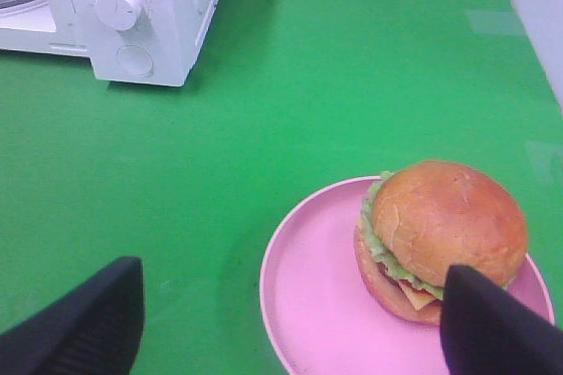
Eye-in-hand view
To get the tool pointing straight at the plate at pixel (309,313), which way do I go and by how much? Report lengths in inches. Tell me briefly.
Move 0 inches right and 6 inches down.
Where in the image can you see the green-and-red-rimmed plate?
No green-and-red-rimmed plate in view, so I can't say.
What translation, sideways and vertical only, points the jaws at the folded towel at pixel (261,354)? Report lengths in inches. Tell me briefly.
I can't tell, because I don't see any folded towel.
